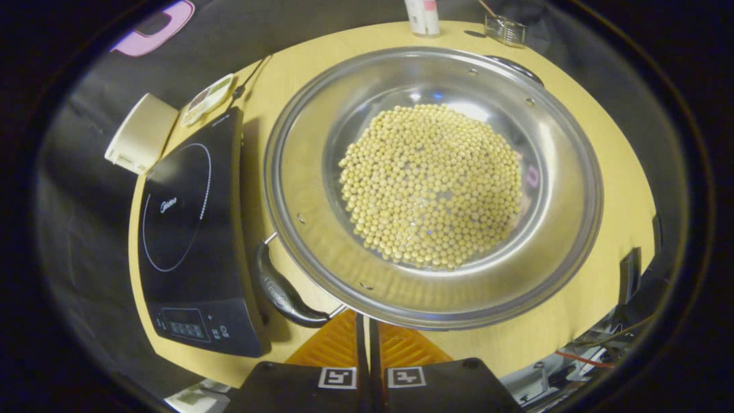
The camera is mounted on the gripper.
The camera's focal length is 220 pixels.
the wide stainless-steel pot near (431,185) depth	208 millimetres
